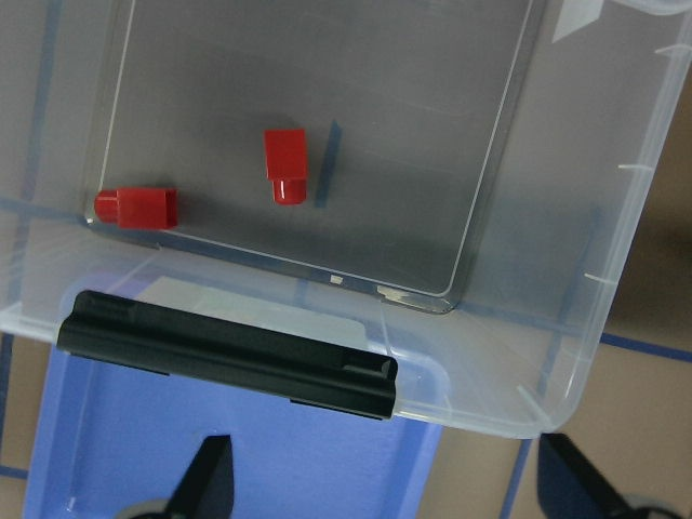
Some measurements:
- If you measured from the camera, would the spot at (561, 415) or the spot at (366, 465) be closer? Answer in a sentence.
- Of the spot at (366, 465) and the spot at (561, 415), the one nearer the lens is the spot at (561, 415).
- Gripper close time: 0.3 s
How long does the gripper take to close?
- The gripper takes 0.3 s to close.
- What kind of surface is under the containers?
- A tan surface with blue lines
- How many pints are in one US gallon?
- Eight pints
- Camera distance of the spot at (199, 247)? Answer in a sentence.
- The spot at (199, 247) appears at a camera distance of 0.426 meters.
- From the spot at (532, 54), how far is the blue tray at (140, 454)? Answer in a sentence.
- distance from the spot at (532, 54) to the blue tray at (140, 454) is roughly 0.489 meters
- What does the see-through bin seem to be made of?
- Clear plastic
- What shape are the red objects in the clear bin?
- Each is a small rectangular block with a narrower rounded stub at one end.
